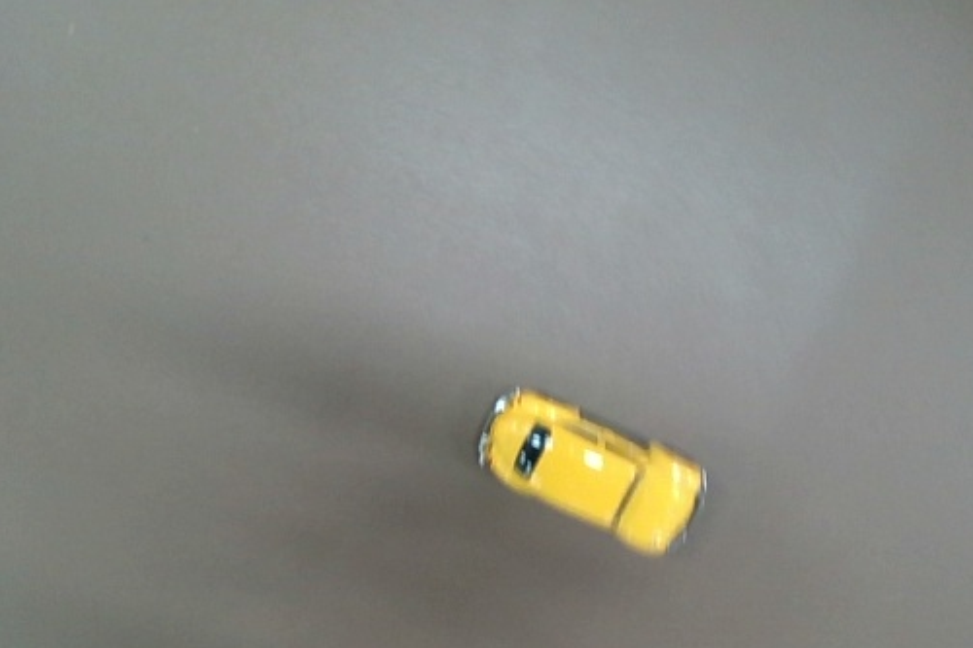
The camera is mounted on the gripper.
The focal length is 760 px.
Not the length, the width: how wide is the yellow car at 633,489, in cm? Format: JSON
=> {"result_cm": 4.4}
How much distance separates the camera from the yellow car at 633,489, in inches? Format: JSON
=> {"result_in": 13.9}
